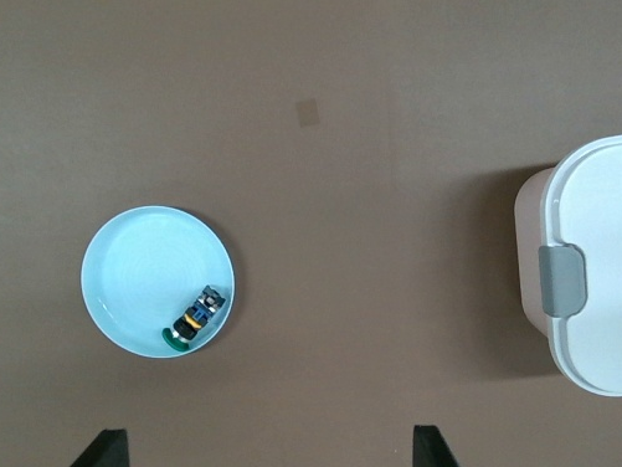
In the wrist camera, up or down from the end effector centerline, how far is the white container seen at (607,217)?
A. 0.071 meters down
B. 0.071 meters up
Answer: B
how far left-right is the white container relative to the hand
A. 0.273 meters left
B. 0.273 meters right
Answer: B
